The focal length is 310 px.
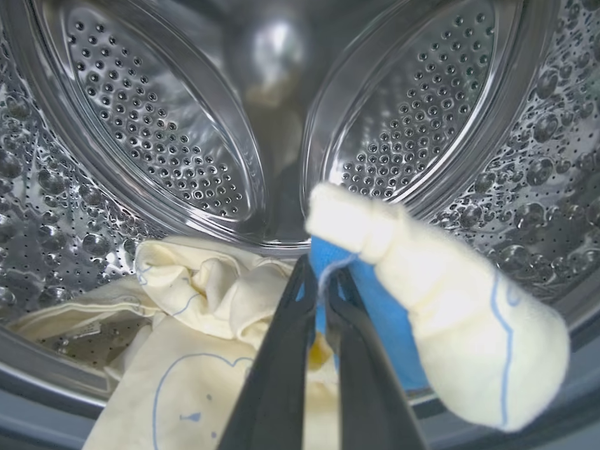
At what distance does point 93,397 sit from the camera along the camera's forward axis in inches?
6.03

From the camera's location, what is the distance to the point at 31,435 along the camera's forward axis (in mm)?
132

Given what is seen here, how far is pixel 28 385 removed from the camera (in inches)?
5.78

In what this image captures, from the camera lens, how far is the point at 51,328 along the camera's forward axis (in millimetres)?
179

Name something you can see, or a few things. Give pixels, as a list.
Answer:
- drum (168, 123)
- clothes (467, 340)

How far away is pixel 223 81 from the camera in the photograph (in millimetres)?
339

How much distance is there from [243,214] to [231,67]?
168 mm

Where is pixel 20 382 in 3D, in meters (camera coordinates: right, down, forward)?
(-0.133, 0.075, 0.146)

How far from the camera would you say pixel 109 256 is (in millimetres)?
311

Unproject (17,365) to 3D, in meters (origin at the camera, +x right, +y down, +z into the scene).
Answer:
(-0.138, 0.068, 0.151)

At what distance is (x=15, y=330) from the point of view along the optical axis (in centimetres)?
16.7

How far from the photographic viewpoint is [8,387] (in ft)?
0.466
